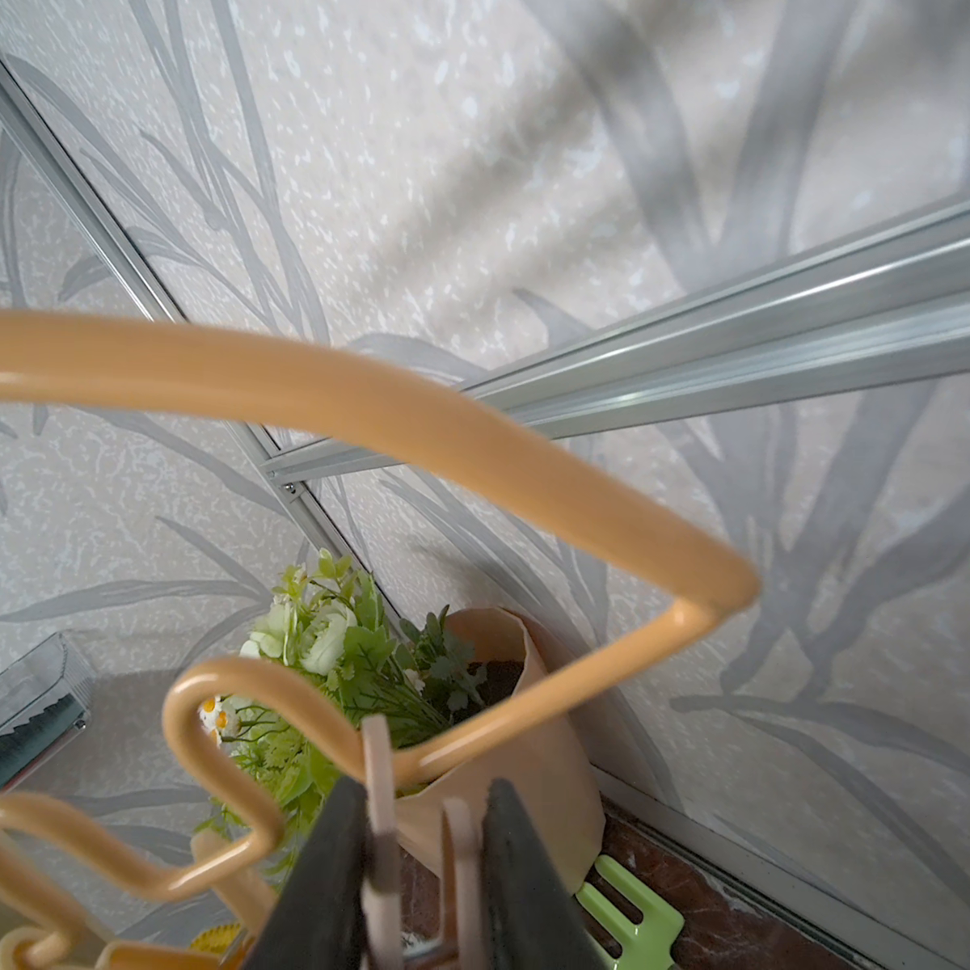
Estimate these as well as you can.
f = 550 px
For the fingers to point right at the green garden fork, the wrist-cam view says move down.
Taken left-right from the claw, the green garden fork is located 16.3cm to the right.
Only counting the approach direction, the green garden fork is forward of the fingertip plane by 15.9cm.
